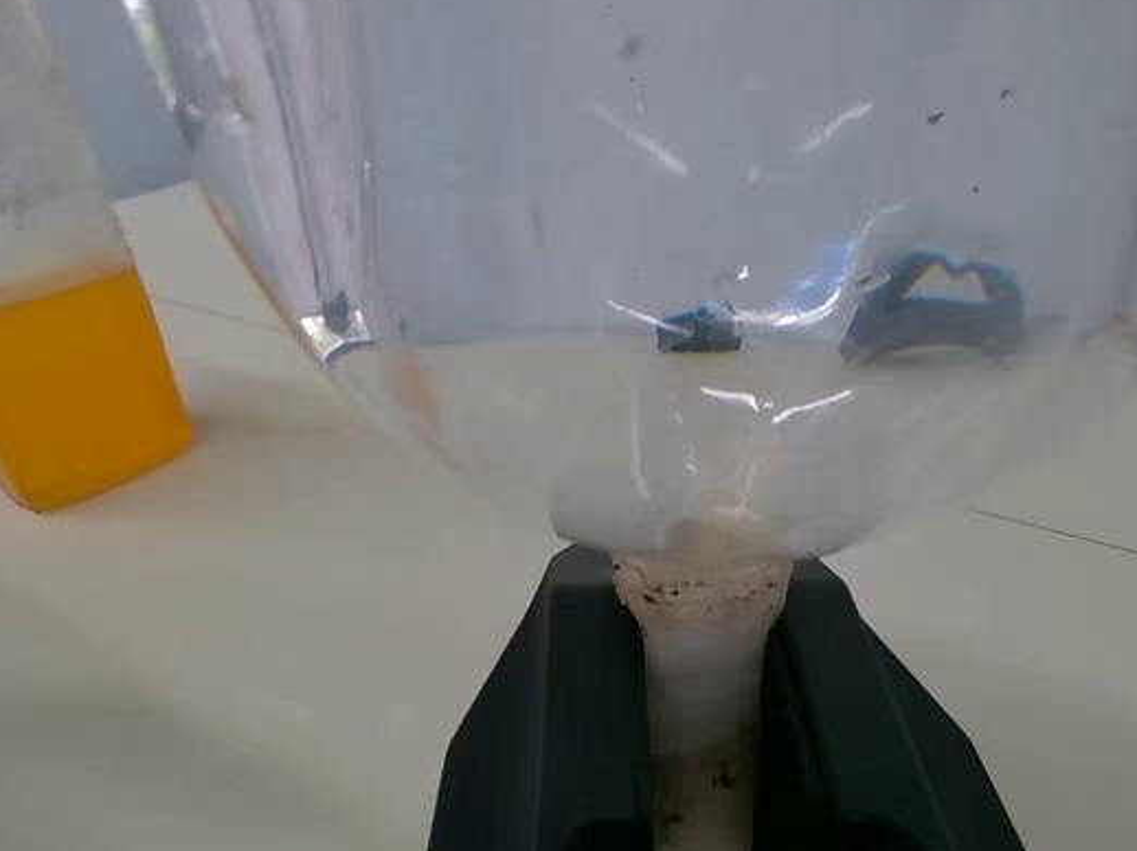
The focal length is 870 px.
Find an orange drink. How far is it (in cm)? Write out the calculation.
Position in the image: (49, 387)
Endpoints: (28, 299), (94, 497)
Size in the image = √((94 - 28)² + (497 - 299)²) = 209 px
Physical size ≈ 6.1 cm
Depth = focal length · physical size / size in the image = 870 · 6.1 / 209 = 25.4 cm
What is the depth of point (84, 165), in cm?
23.3
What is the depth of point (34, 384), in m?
0.238
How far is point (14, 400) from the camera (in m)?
0.236
